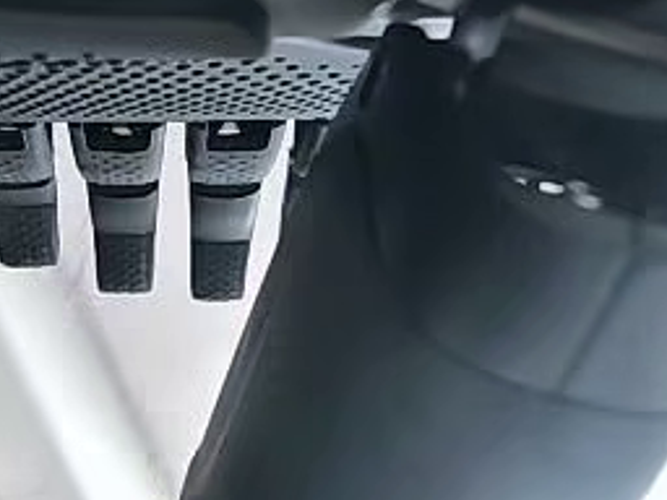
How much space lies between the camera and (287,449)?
0.219 ft

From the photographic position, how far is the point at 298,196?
0.221 ft

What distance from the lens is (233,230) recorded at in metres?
0.17

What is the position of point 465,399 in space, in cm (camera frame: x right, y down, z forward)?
(1.0, 1.1, 6.2)

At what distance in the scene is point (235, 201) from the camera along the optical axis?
15.7cm

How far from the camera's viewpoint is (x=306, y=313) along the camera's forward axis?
64 mm

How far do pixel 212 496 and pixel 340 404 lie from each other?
2.0 cm

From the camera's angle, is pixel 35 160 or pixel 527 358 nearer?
pixel 527 358

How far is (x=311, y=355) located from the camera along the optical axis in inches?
2.53

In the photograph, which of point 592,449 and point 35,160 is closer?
point 592,449

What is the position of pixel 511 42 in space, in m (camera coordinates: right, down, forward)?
(0.011, -0.014, 0.056)

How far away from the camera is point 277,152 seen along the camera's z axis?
14.1 centimetres

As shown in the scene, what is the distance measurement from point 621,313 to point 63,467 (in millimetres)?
305

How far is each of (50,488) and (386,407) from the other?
0.963 ft

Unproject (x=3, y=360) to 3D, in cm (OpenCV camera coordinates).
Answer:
(-13.7, 4.7, 31.0)

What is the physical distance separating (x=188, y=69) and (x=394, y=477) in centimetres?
4.8

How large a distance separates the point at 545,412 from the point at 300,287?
0.80 inches

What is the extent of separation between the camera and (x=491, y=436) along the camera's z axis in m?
0.06

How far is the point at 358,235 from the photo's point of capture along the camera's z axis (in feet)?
0.20

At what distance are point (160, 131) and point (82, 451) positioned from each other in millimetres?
234
